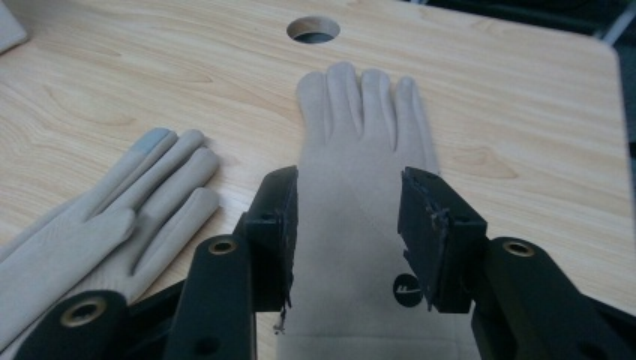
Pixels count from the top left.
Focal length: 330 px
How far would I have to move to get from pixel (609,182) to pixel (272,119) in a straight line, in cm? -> roughly 21.6 cm
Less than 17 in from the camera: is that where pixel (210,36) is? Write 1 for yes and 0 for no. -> 1
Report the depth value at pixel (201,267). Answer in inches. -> roughly 2.5 in
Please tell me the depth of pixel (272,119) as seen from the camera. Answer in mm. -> roughly 233 mm
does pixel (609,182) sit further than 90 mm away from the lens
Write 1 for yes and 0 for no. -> 1
